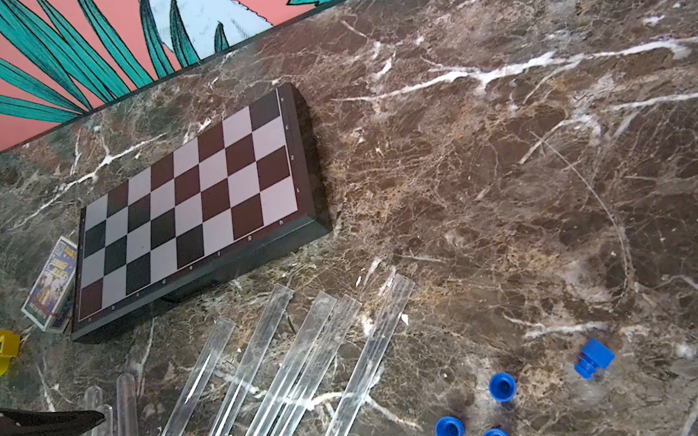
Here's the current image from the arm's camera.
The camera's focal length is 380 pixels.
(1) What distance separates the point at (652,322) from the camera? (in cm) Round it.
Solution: Around 19cm.
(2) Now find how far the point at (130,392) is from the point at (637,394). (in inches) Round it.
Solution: Around 16in.
